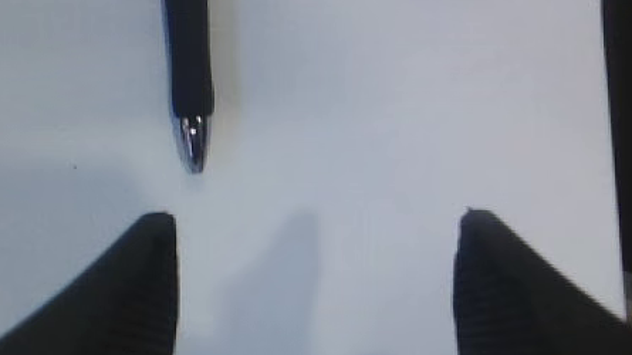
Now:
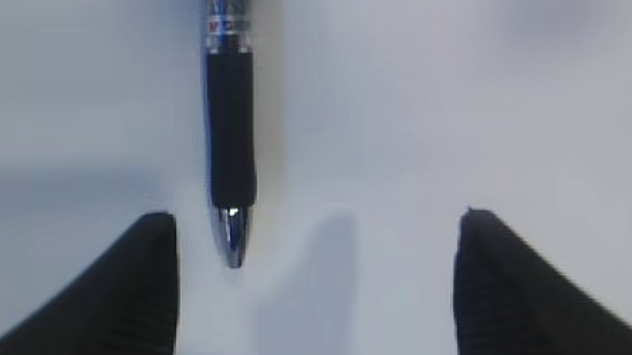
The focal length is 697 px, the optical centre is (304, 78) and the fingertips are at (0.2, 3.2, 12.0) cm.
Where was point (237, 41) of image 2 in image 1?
out of view
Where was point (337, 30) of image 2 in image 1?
out of view
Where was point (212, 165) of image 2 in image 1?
[172, 78]
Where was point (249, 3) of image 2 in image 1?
out of view
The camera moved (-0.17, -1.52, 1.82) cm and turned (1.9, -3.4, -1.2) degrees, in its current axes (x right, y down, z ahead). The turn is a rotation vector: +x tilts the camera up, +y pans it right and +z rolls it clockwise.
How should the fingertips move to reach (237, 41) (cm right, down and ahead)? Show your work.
Match in image 1: out of view, so can't triangulate
Depth ≈ 16.3 cm
Right of the camera = (x - centre x) × depth / focal length = (237 - 304) × 16.3 / 697 = -1.6 cm
Down from the camera = (y - centre y) × depth / focal length = (41 - 78) × 16.3 / 697 = -0.9 cm
Offset = (right, down, depth) - fingertips = (-1.6, -0.9, 16.3) - (0.2, 3.2, 12.0) = (-1.8, -4.1, 4.3) cm
Would the fingertips close on that exact spot? no
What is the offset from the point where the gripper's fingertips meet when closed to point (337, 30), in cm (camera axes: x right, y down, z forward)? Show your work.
Match in image 1: out of view, so can't triangulate
Depth ≈ 17.2 cm
Right of the camera = (x - centre x) × depth / focal length = (337 - 304) × 17.2 / 697 = 0.8 cm
Down from the camera = (y - centre y) × depth / focal length = (30 - 78) × 17.2 / 697 = -1.2 cm
Offset = (right, down, depth) - fingertips = (0.8, -1.2, 17.2) - (0.2, 3.2, 12.0) = (0.6, -4.4, 5.2) cm
Would the fingertips close on that exact spot? no
